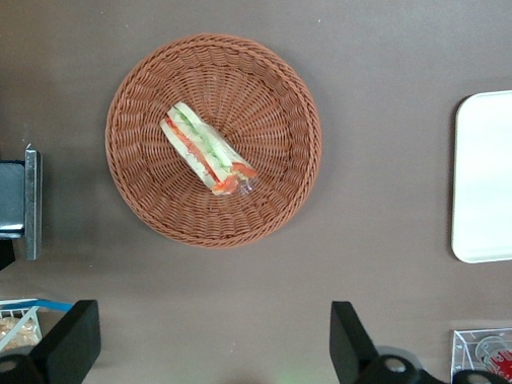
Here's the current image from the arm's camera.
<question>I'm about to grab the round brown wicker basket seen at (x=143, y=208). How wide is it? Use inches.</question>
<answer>Somewhere near 11.5 inches.</answer>
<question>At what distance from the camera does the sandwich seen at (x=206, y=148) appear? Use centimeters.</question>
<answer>I'd say 48.8 centimeters.</answer>
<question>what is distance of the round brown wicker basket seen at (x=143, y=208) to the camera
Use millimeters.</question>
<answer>Estimated at 560 millimeters.</answer>
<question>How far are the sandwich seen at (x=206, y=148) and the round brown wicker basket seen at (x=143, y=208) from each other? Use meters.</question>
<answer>Roughly 0.145 meters.</answer>
